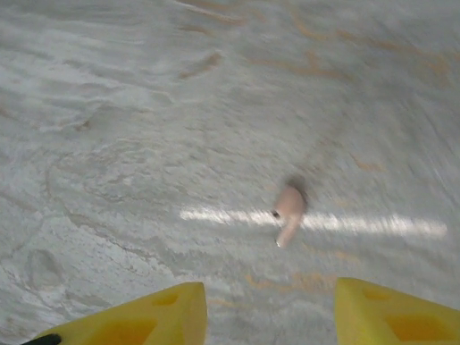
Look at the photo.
Compared with the fingertips, the small pink earbud near 289,211 sits off to the side by 0.010 m to the right.
The along-axis distance from the fingertips to the small pink earbud near 289,211 works out to 0.074 m.
